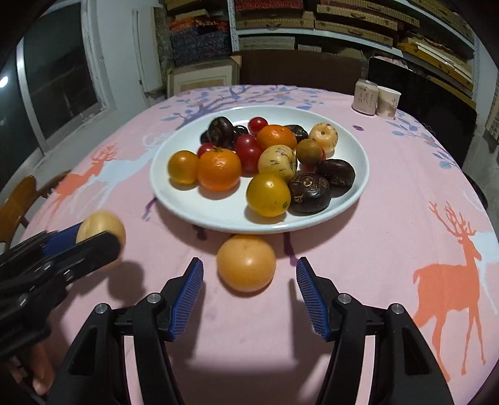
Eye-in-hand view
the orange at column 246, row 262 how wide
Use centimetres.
About 4.2 cm.

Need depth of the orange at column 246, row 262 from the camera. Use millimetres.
123 mm, roughly.

